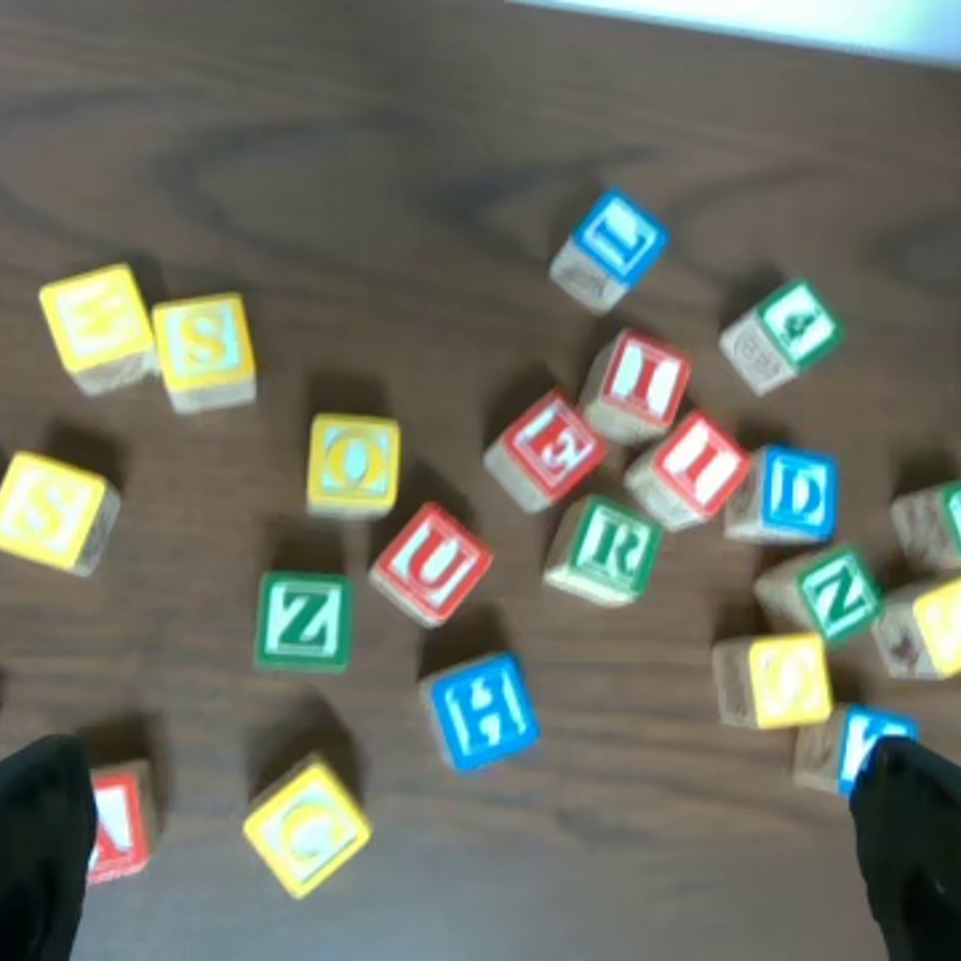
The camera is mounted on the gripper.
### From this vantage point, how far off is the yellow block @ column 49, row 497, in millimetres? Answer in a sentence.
The depth of the yellow block @ column 49, row 497 is 274 millimetres.

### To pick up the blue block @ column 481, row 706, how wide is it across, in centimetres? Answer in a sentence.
The width across the blue block @ column 481, row 706 works out to 3.0 centimetres.

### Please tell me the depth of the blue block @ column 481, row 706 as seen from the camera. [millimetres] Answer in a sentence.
The blue block @ column 481, row 706 is at a depth of 289 millimetres.

